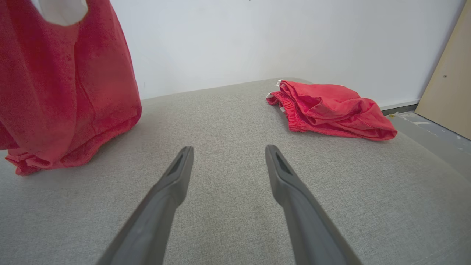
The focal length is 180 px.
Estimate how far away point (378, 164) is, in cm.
22.9
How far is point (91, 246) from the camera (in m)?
0.173
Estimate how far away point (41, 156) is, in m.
0.192
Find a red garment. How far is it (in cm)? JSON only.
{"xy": [326, 109], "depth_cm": 23.6}
